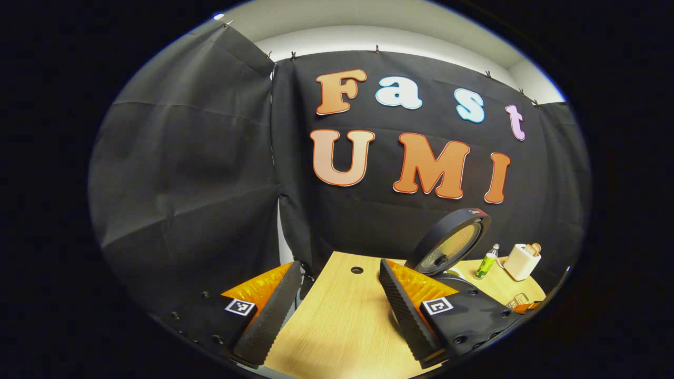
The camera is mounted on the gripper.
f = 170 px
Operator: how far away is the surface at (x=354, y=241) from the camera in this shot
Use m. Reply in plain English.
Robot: The surface at (x=354, y=241) has a depth from the camera of 0.890 metres.
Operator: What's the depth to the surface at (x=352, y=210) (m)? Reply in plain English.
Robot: The surface at (x=352, y=210) has a depth from the camera of 0.854 metres.
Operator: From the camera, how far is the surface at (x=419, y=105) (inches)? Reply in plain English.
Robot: The z-distance from the camera to the surface at (x=419, y=105) is 25.5 inches.
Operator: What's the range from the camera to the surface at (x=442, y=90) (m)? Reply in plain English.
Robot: Along the camera's viewing axis, the surface at (x=442, y=90) is 0.592 metres out.
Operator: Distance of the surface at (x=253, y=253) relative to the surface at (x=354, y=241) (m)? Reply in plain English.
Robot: The estimated distance from the surface at (x=253, y=253) to the surface at (x=354, y=241) is 0.544 metres.
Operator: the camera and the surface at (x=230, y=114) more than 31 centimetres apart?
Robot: yes
